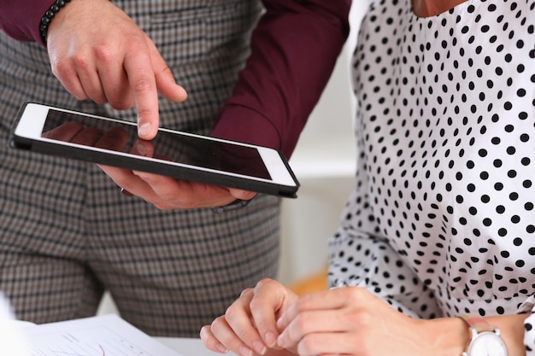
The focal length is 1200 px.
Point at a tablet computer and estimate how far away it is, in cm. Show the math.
Location: (153, 151)
Endpoints: (14, 123), (294, 177)
Apparent size = sqrt((294 - 14)^2 + (177 - 123)^2) = 285 px
Physical size ≈ 23.4 cm
Distance = focal length * physical size / apparent size = 1200 * 23.4 / 285 = 98.5 cm
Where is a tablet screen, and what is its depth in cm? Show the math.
Location: (155, 147)
Endpoints: (45, 123), (264, 166)
Apparent size = sqrt((264 - 45)^2 + (166 - 123)^2) = 223 px
Physical size ≈ 18.8 cm
Distance = focal length * physical size / apparent size = 1200 * 18.8 / 223 = 101.2 cm
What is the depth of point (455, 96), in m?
1.084
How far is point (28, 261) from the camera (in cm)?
135.9
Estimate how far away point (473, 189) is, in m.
1.033
